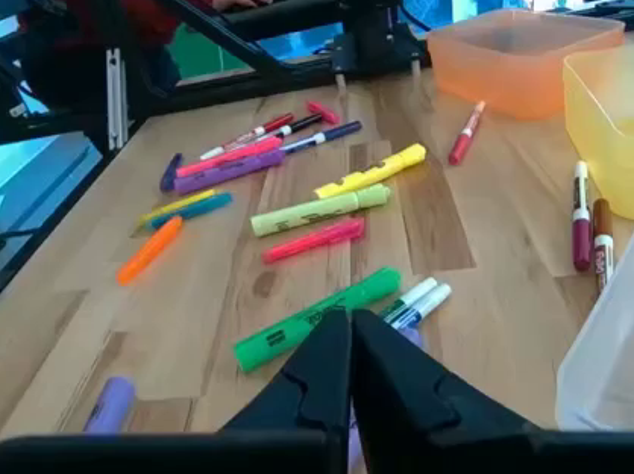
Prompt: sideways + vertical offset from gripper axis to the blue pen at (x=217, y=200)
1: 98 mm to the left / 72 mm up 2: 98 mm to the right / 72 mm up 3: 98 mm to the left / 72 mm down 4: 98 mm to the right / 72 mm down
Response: 3: 98 mm to the left / 72 mm down

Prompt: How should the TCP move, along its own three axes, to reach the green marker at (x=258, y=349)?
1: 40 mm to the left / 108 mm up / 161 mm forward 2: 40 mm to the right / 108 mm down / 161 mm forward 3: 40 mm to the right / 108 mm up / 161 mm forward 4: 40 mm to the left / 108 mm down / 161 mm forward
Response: 4: 40 mm to the left / 108 mm down / 161 mm forward

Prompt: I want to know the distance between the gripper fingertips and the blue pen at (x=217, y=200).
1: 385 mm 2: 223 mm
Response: 1: 385 mm

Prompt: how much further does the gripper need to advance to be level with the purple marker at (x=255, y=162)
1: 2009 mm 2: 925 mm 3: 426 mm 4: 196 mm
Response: 3: 426 mm

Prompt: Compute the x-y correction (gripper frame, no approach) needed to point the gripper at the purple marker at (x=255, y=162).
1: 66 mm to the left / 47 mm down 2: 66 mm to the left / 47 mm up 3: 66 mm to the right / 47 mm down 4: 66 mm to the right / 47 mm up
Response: 1: 66 mm to the left / 47 mm down

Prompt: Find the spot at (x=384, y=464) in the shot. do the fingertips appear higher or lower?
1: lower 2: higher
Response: 2: higher

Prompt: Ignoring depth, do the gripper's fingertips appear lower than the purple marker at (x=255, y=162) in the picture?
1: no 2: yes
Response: 2: yes

